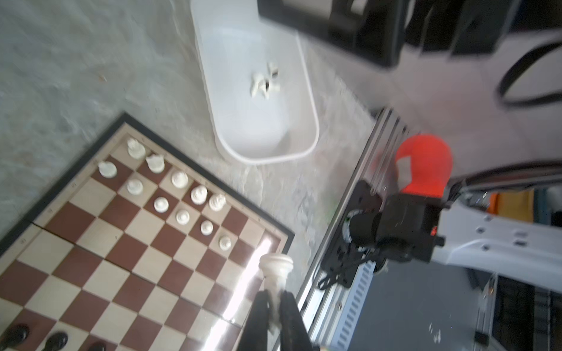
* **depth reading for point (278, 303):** 9 cm
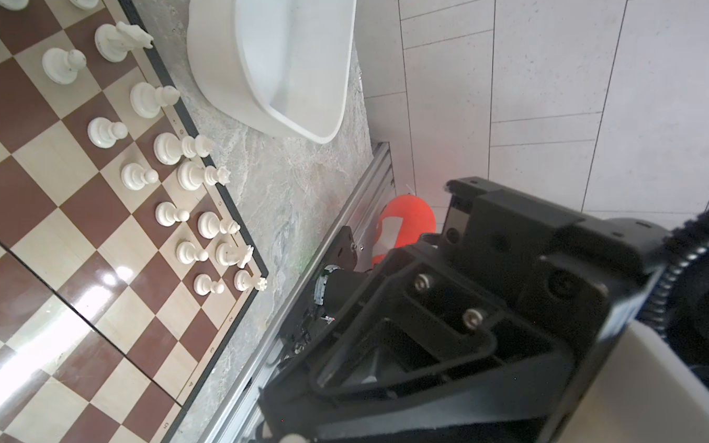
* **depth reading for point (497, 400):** 10 cm
